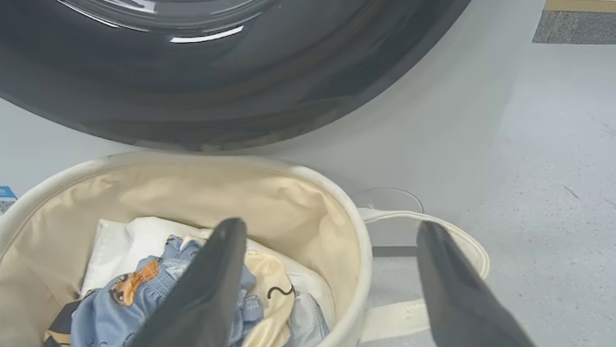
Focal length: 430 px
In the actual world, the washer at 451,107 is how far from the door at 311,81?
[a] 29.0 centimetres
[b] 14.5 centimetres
b
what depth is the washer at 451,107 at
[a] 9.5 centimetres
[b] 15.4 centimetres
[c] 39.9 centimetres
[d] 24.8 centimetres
c
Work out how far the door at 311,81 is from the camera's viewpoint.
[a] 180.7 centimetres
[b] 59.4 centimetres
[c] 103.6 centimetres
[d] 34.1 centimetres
d
